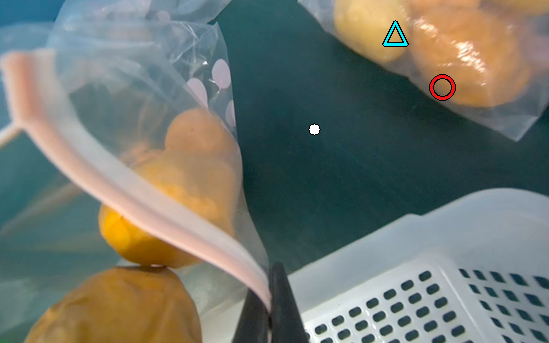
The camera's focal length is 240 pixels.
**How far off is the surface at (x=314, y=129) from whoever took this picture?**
249mm

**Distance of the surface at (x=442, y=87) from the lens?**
199mm

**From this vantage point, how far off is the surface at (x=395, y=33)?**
198mm

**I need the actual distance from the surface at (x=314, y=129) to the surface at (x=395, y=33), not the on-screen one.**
104mm

